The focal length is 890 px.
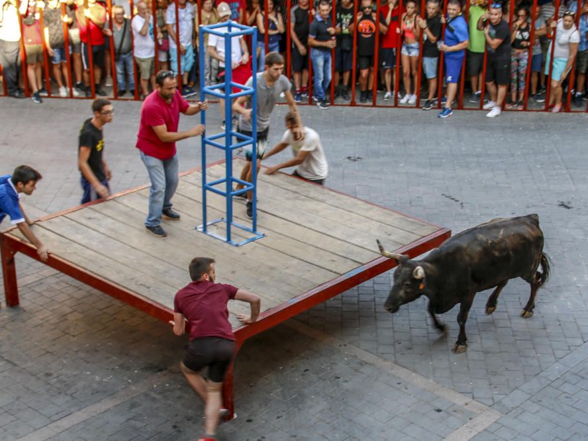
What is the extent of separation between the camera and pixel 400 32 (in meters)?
15.1

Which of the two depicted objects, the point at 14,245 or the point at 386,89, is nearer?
the point at 14,245

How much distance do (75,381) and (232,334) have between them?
1.83m

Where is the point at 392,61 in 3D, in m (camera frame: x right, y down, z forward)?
(1.75, -2.80, 15.70)

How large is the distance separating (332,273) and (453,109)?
790 centimetres

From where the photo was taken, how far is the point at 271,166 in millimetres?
11438

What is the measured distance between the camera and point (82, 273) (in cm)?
826

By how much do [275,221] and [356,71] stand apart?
24.2ft

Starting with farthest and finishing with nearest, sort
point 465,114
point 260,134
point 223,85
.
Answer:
point 465,114, point 260,134, point 223,85

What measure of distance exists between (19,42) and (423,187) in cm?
776

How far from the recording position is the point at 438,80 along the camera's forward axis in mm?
15469

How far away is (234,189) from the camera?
34.2 ft

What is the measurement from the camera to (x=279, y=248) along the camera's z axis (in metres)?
8.88

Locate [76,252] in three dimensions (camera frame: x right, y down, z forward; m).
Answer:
(-2.11, 0.31, 8.62)

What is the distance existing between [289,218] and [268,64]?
1.63 meters

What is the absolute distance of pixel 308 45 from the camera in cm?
1544

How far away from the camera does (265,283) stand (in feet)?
26.8

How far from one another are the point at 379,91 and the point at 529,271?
8497 mm

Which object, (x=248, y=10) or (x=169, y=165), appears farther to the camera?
(x=248, y=10)

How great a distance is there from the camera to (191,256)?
8664mm

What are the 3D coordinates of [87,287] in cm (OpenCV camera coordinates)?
(-222, 72, 956)

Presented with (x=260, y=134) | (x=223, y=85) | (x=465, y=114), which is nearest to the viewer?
(x=223, y=85)
